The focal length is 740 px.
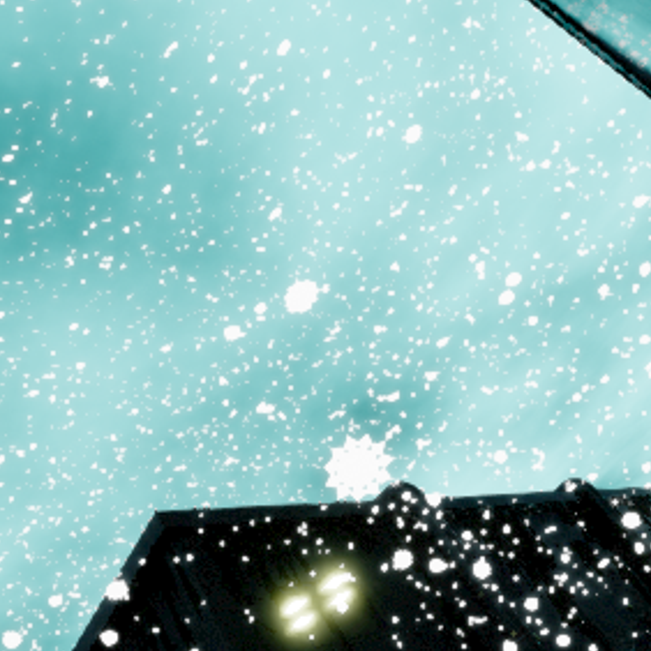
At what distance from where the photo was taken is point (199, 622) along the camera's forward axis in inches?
872

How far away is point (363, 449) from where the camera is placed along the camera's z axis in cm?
185

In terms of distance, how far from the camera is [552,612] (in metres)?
32.9

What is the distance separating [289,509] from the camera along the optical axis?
89.6ft

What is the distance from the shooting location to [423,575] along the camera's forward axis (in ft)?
95.5

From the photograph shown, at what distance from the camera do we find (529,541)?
118ft

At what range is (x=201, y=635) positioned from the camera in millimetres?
22759

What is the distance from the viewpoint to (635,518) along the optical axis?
629cm
